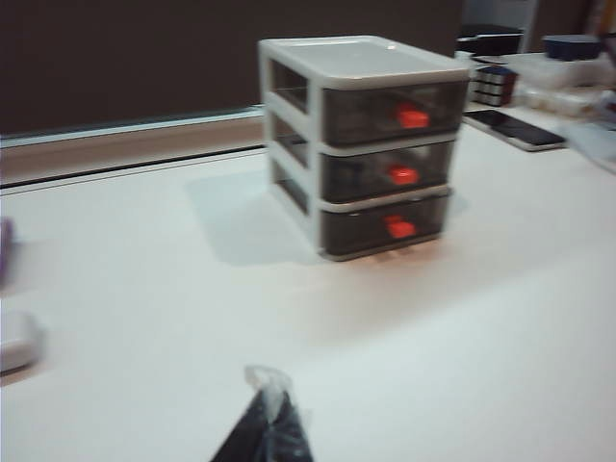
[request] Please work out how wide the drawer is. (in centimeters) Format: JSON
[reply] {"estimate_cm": 3.8}
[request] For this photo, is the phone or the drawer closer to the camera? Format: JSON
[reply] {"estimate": "drawer"}
